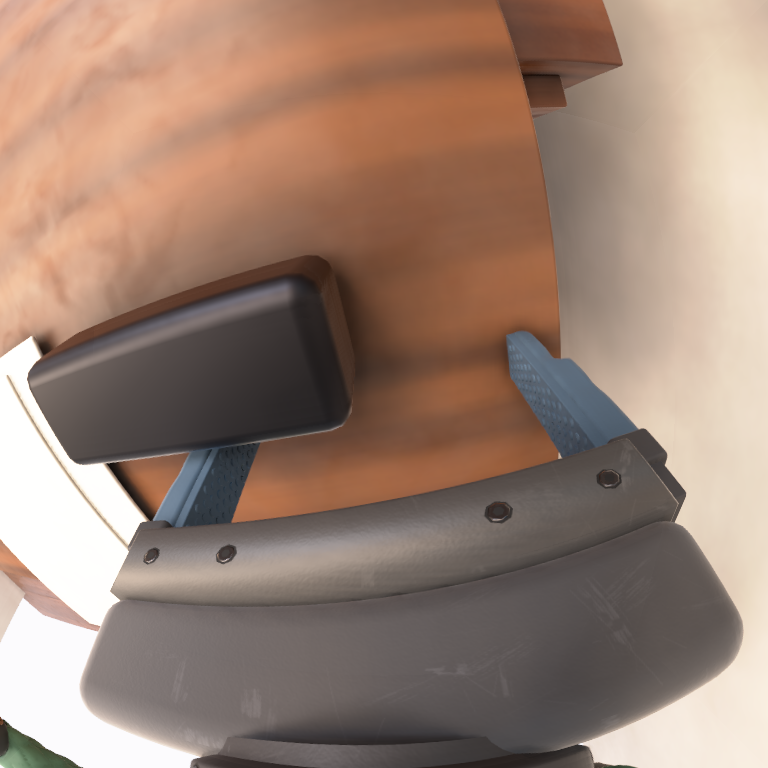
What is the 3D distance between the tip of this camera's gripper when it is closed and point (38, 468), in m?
0.23

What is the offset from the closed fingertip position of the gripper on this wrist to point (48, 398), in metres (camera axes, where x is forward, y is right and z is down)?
(-0.053, -0.124, 0.005)

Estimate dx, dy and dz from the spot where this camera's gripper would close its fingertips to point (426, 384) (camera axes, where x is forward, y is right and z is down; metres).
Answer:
(0.000, 0.020, -0.001)

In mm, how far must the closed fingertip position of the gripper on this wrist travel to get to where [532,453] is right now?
87

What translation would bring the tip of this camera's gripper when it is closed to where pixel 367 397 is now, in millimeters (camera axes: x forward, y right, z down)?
(2, -4, 5)

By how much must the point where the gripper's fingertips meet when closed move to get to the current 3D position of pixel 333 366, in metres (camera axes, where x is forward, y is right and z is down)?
(-0.051, -0.011, -0.006)

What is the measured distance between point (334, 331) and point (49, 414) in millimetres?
120

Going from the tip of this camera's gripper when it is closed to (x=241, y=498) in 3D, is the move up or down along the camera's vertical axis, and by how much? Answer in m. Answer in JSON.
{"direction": "down", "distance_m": 0.061}

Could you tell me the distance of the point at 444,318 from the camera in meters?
0.14

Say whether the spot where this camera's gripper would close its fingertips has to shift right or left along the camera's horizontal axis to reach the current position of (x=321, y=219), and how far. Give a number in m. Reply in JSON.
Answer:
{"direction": "left", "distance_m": 0.019}

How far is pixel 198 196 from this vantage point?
4.42 inches

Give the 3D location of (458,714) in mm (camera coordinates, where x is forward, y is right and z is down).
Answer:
(30, 9, 38)

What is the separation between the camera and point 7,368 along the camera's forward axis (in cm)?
13.1

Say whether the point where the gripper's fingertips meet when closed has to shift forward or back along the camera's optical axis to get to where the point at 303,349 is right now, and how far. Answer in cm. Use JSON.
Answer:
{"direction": "back", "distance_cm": 5.7}

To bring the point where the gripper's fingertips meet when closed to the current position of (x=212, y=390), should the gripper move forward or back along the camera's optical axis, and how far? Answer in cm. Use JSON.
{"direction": "back", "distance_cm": 5.2}

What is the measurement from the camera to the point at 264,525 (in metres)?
0.07

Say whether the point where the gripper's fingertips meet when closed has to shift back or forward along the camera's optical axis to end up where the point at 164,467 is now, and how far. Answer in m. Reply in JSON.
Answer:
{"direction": "forward", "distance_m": 0.021}

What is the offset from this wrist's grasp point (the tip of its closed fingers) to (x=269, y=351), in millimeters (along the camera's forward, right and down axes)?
(-58, -28, -10)

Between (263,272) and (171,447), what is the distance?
6.6cm

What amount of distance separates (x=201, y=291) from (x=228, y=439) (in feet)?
0.16
